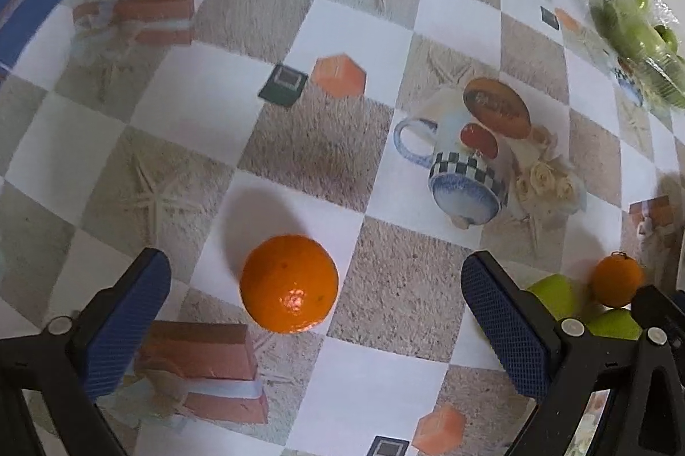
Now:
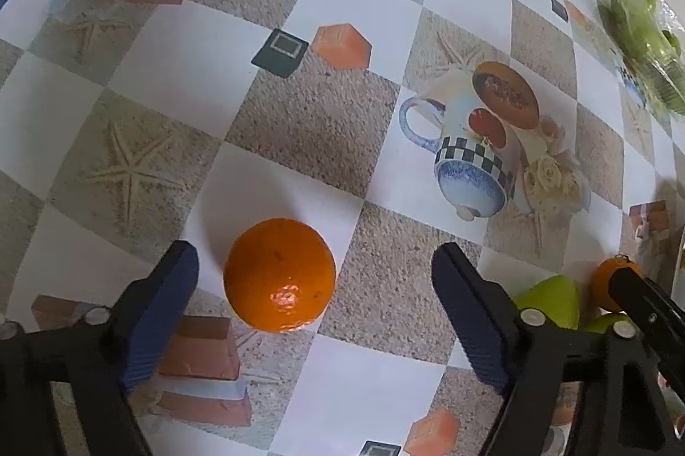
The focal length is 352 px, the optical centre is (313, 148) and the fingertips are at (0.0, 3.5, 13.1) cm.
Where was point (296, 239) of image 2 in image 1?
[301, 250]
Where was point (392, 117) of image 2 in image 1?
[387, 138]
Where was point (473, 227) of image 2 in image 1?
[469, 234]
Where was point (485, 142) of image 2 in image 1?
[477, 154]
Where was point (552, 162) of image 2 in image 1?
[545, 167]
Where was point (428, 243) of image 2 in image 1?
[425, 251]
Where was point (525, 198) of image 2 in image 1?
[519, 204]
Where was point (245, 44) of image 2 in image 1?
[251, 79]
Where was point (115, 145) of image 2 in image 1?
[139, 175]
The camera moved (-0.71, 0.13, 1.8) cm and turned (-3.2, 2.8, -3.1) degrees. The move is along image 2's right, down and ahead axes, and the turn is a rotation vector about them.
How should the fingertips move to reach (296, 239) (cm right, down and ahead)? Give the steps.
Same point in image 1: (301, 250)
Lens distortion: small
Corrected for the turn = (301, 250) rotated by (3.2, -2.8, 3.1) degrees = (279, 228)
Disparity in x = 279 - 296 = -17 px
Pixels from centre = 279 - 313 = -34 px
Depth = (focal length * move right - pixels from centre * move ahead) / disparity = (352 * (-0.71) - (-34) * 1.8) / (-17) = (-249.92 - (-61.2)) / (-17) = -188.72 / (-17) = 11.1 cm
Right of the camera = (x - centre x) * depth / focal length = (296 - 313) * 11.1 / 352 = -0.5 cm
Down from the camera = (y - centre y) * depth / focal length = (239 - 148) * 11.1 / 352 = 2.9 cm
Offset = (right, down, depth) - fingertips = (-0.5, 2.9, 11.1) - (0.0, 3.5, 13.1) = (-0.5, -0.6, -2.0) cm
Between the fingers? maybe
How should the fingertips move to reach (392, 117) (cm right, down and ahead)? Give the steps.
Same point in image 1: (387, 138)
Lens distortion: small
Corrected for the turn = (387, 138) rotated by (3.2, -2.8, 3.1) degrees = (370, 122)
Disparity in x = 370 - 392 = -22 px
Pixels from centre = 370 - 313 = 57 px
Depth = (focal length * move right - pixels from centre * move ahead) / disparity = (352 * (-0.71) - 57 * 1.8) / (-22) = (-249.92 - 102.6) / (-22) = -352.52 / (-22) = 16.0 cm
Right of the camera = (x - centre x) * depth / focal length = (392 - 313) * 16.0 / 352 = 3.6 cm
Down from the camera = (y - centre y) * depth / focal length = (117 - 148) * 16.0 / 352 = -1.4 cm
Offset = (right, down, depth) - fingertips = (3.6, -1.4, 16.0) - (0.0, 3.5, 13.1) = (3.6, -4.9, 2.9) cm
Between the fingers? no
